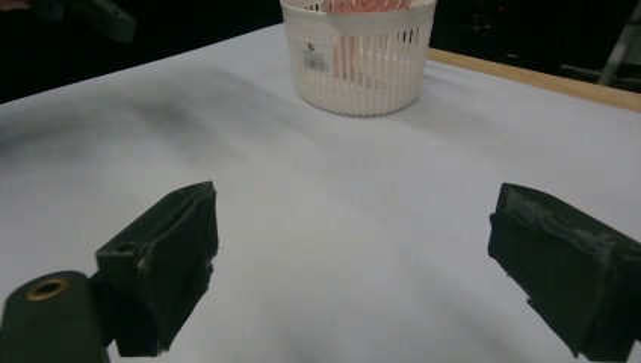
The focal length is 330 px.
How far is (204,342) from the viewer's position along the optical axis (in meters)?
0.17

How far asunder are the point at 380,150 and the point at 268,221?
12.2cm

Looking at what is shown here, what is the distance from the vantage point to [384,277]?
194 mm

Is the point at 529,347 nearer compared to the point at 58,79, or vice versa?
the point at 529,347

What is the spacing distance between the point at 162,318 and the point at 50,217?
10.29 inches

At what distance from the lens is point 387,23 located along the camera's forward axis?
27.9cm

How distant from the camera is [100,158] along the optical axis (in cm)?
31.7

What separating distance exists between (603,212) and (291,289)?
215 millimetres

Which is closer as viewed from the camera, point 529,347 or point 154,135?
point 529,347

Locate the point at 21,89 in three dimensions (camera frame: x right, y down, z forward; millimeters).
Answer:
(-450, -138, 493)

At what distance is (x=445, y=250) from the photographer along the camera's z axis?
20.5 cm

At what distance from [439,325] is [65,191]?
30.8cm

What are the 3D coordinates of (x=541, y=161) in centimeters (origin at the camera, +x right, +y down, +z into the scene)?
(18.2, -1.6, 26.7)

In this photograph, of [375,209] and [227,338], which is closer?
[227,338]

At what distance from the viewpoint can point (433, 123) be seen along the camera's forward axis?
32.4 centimetres

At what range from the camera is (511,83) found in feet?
1.25

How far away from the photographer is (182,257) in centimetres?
7.1

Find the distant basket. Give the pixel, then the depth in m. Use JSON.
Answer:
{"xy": [363, 64], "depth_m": 0.303}
